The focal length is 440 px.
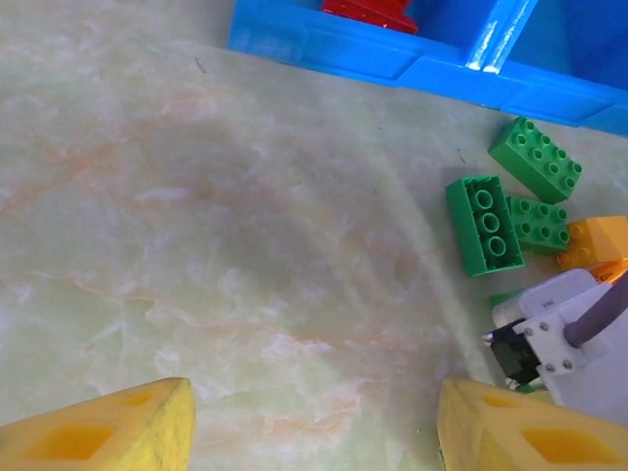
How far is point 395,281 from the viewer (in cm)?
28.1

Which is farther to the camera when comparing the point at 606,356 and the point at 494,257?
the point at 494,257

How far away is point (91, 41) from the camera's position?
26.0cm

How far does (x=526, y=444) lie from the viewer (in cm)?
6.4

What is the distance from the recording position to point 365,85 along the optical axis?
0.312m

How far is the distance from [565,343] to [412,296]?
4.57 inches

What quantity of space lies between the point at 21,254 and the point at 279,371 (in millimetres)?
147

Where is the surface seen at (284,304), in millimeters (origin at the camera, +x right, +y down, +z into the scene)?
(-17, 40, 256)

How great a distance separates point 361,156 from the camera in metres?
0.297

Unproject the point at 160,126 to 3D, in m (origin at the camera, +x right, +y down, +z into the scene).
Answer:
(-0.091, -0.064, 0.260)

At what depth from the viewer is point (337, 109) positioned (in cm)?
30.1

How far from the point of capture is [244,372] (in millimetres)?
240

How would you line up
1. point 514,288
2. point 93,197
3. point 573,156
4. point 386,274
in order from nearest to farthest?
point 93,197 < point 386,274 < point 514,288 < point 573,156

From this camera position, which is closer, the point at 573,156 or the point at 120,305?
the point at 120,305

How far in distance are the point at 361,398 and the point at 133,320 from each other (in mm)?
134

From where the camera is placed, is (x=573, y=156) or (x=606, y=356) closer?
(x=606, y=356)

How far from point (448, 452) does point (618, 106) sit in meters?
0.316

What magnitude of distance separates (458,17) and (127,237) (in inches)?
9.60

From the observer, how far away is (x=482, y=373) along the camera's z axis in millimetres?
284

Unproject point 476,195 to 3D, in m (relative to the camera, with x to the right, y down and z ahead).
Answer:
(0.107, -0.027, 0.291)

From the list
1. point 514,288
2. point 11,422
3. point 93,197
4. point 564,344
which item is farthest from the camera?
point 514,288

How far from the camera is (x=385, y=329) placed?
0.271 m
